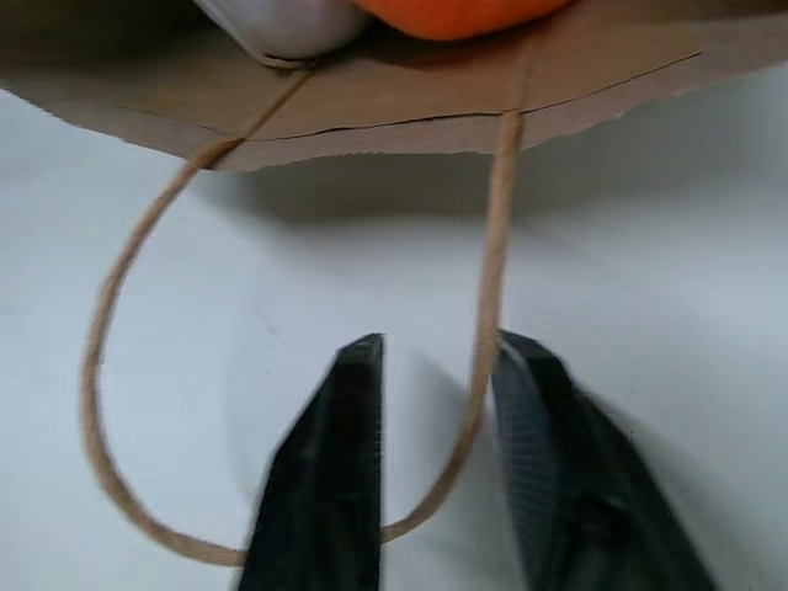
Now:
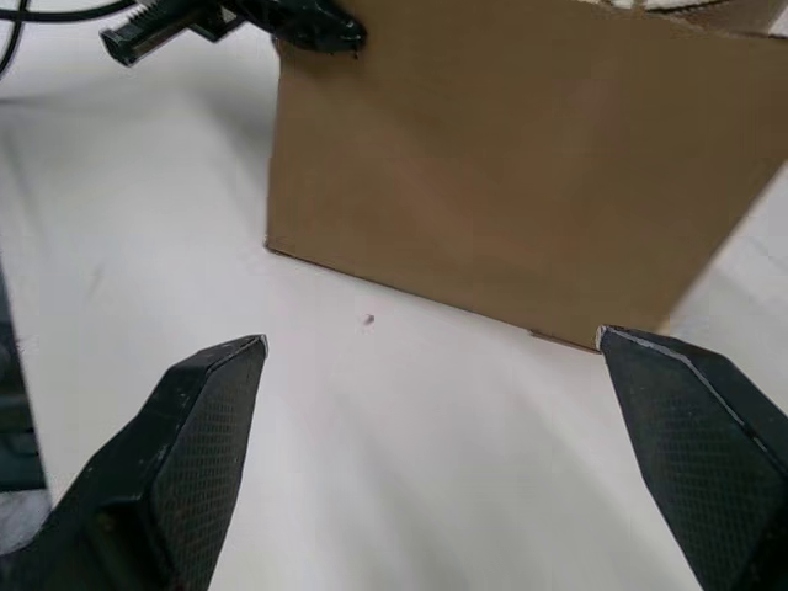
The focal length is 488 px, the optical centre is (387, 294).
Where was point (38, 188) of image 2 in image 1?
out of view
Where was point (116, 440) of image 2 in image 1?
on the gripper
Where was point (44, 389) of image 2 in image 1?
out of view
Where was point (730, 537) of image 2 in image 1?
on the gripper
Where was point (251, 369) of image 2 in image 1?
on the gripper
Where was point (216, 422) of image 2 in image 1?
on the gripper
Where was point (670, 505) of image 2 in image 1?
on the gripper
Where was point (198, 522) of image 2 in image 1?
on the gripper
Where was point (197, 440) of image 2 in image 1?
on the gripper
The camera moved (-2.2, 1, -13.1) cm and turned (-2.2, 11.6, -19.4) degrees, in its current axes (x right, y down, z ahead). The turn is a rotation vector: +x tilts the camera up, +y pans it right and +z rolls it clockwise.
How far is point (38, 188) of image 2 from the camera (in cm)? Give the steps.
In image 1: out of view, so can't triangulate
Depth by eye ~ 28.6 cm
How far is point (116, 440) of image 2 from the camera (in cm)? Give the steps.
In image 1: it moves with the camera, so can't triangulate
Depth by eye ~ 6.2 cm
